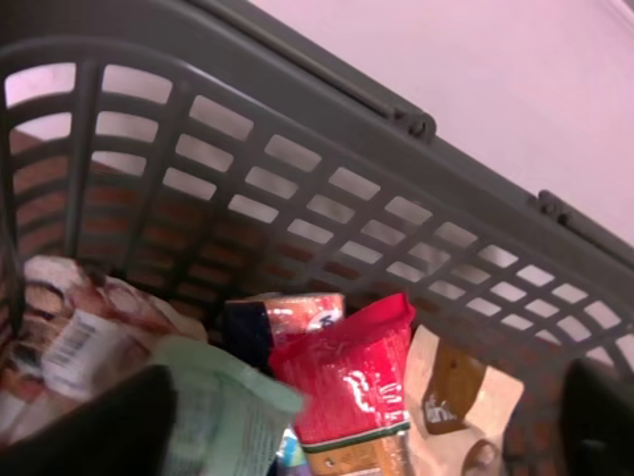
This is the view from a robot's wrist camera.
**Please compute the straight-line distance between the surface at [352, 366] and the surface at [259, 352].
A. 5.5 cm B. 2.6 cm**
A.

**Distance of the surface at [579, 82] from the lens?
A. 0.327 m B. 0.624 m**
A.

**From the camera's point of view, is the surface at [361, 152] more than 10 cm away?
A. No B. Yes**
B.

